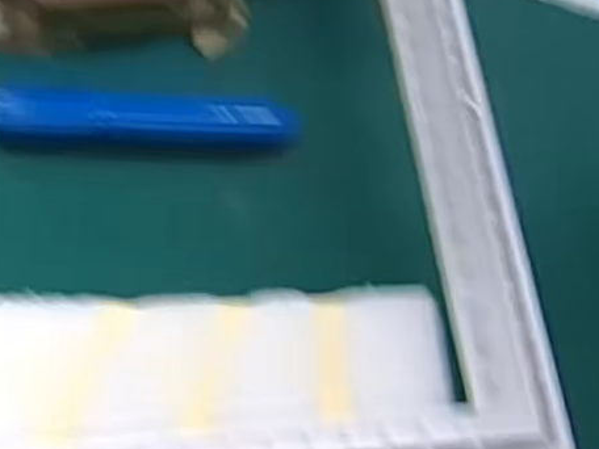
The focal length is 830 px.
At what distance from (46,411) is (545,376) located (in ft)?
0.606

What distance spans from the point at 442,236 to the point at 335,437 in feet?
0.312

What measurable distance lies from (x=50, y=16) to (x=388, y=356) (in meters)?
0.211

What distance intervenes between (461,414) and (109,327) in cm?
14.0

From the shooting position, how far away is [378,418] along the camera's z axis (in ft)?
1.122

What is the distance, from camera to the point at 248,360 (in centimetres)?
33.4

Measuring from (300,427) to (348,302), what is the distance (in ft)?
0.177

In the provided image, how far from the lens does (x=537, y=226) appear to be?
0.863 meters

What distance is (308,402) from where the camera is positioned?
337mm

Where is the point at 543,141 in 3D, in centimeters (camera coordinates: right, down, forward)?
(20.8, -7.8, 81.9)

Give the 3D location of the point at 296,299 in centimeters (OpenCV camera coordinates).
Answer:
(-0.4, 3.0, 34.8)

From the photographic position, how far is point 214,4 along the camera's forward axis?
0.402 metres

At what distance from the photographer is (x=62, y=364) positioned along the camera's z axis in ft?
1.041

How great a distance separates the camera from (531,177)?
84.6cm

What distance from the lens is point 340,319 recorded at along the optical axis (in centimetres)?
35.1

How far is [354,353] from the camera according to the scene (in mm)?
349

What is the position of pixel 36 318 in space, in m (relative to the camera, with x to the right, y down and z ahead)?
(-0.105, 0.038, 0.323)
